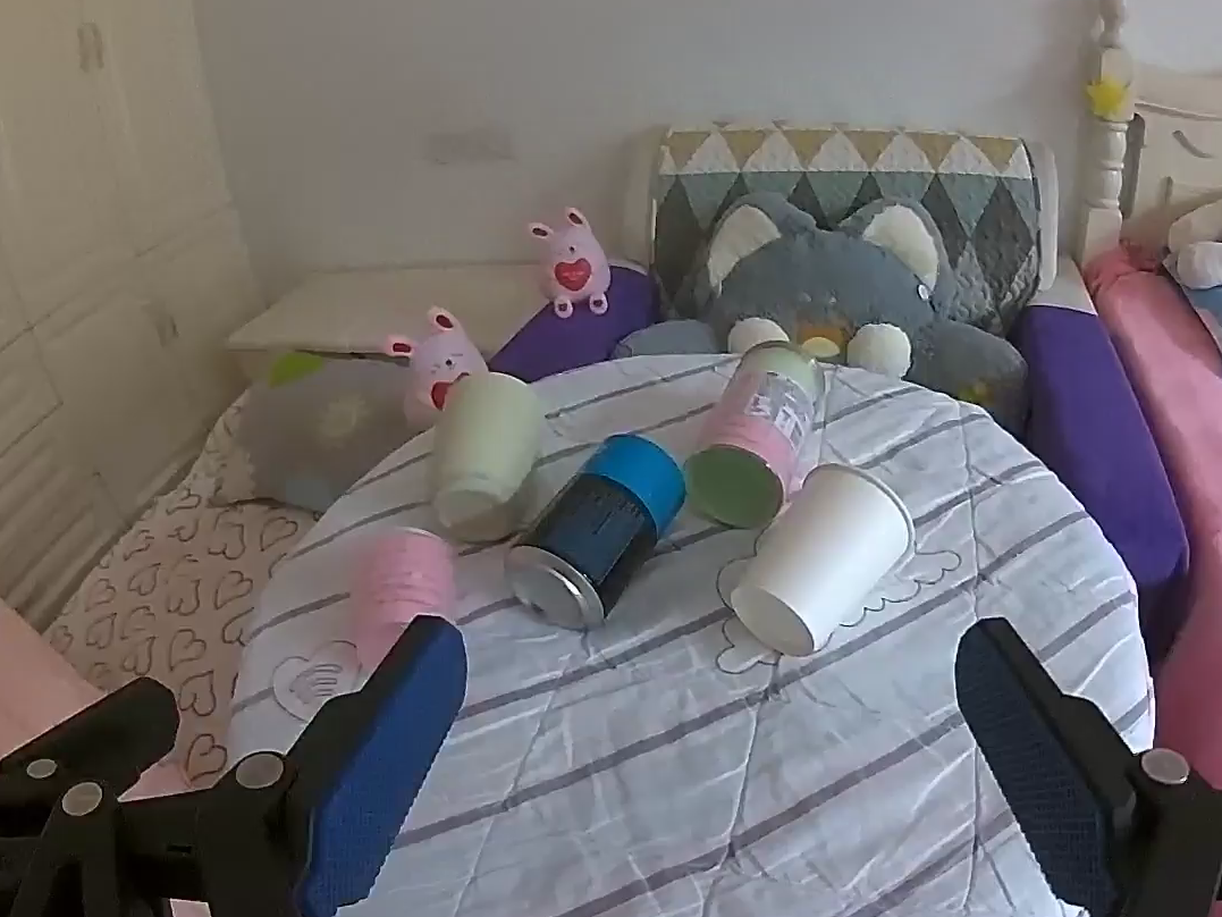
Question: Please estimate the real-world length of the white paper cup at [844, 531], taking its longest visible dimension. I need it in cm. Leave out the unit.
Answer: 10.5

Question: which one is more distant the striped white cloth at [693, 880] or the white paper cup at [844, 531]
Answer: white paper cup

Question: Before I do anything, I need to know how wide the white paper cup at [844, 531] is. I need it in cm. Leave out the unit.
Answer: 6.1

